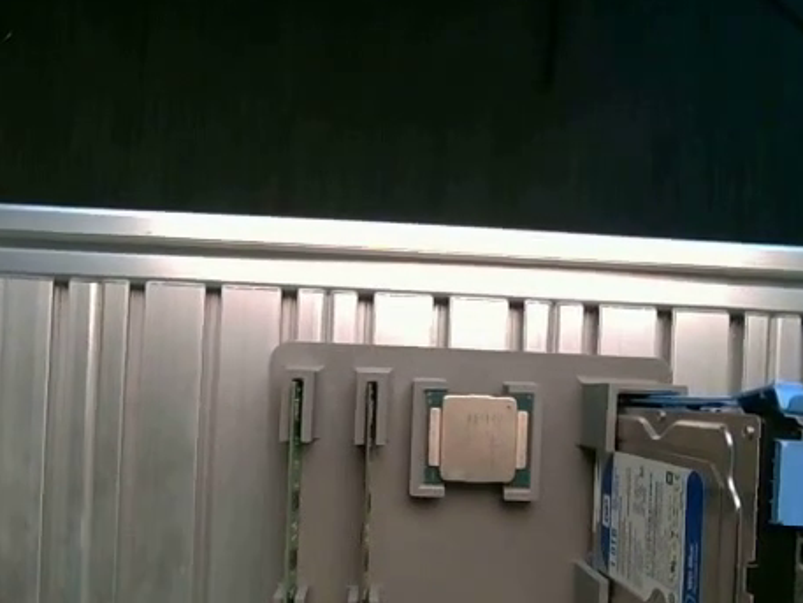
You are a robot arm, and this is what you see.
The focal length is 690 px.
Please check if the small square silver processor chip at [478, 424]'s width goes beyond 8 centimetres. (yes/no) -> No.
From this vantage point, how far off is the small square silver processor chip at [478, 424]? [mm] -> 344 millimetres.
